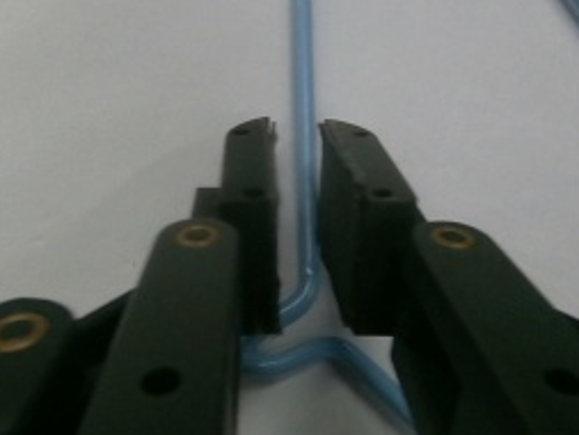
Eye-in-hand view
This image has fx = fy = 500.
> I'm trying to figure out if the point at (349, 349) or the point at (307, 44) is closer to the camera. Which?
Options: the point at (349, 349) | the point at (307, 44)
the point at (349, 349)
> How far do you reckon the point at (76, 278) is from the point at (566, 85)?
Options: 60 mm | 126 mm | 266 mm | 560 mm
126 mm
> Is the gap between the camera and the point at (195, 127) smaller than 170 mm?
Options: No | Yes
Yes
